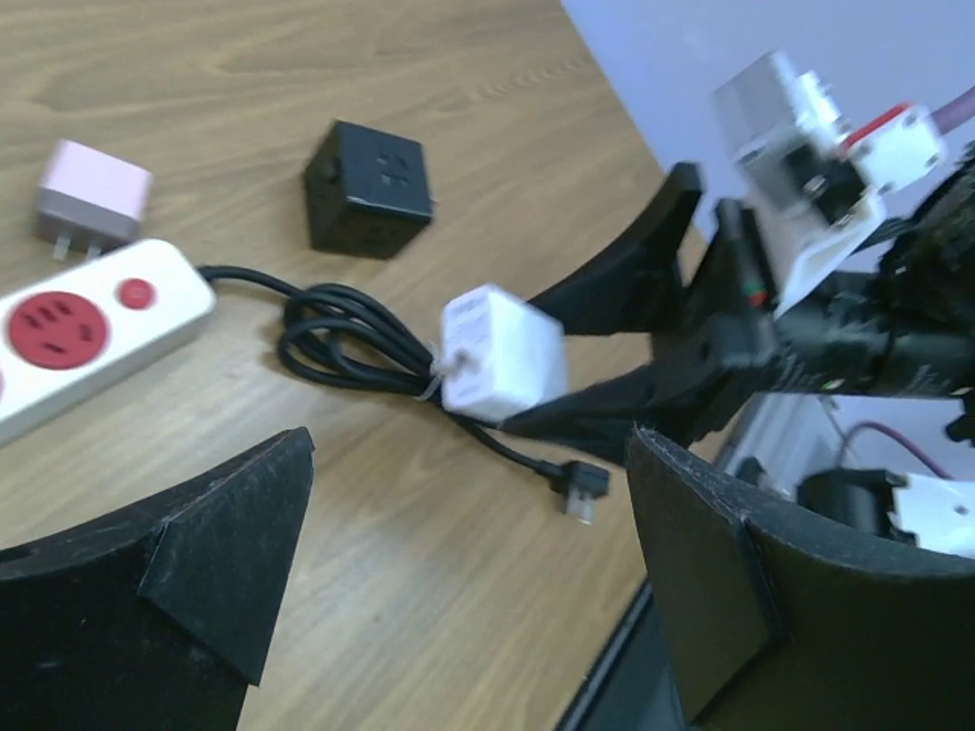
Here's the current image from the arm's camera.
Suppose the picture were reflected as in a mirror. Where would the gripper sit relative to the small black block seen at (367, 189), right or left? left
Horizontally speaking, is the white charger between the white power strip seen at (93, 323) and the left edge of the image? no
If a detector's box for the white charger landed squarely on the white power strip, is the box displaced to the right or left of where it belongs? left
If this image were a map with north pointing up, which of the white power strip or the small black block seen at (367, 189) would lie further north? the small black block
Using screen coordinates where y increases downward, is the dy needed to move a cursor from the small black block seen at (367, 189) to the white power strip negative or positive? positive
